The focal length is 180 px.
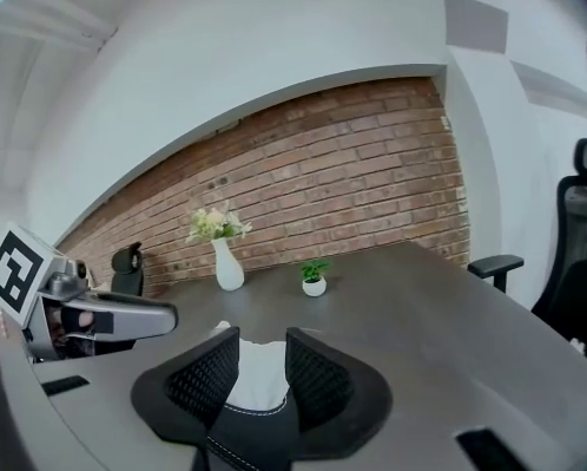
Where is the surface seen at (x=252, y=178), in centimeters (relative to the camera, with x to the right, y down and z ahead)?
(-17.5, -25.2, 75.5)

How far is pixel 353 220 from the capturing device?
29.23 inches

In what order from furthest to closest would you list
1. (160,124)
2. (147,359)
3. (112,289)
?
(112,289) → (160,124) → (147,359)

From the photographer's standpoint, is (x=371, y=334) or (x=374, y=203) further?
(x=374, y=203)

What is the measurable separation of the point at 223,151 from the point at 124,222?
0.882 metres

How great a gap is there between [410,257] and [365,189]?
31.7 centimetres

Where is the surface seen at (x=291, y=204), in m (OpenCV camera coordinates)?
(-0.006, -0.131, 0.759)

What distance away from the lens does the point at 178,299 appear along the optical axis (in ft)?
2.063

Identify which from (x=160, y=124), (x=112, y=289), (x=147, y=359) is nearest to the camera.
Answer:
(x=147, y=359)

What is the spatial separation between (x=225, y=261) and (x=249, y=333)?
331mm

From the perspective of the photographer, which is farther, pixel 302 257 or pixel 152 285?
pixel 152 285

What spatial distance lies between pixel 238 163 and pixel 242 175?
0.189ft

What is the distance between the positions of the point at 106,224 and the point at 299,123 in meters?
1.506

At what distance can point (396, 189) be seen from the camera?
70.0 centimetres

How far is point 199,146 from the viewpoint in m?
0.748

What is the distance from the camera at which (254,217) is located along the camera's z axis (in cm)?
78.7

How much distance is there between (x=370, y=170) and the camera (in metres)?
0.700

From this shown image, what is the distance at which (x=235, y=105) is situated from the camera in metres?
0.572

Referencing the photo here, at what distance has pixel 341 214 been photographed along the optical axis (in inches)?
29.28

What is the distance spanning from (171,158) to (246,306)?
0.851 meters

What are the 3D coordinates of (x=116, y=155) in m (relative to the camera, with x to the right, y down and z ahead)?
(-0.966, -0.472, 0.655)

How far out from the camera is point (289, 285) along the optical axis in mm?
581

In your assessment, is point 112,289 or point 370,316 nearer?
point 370,316
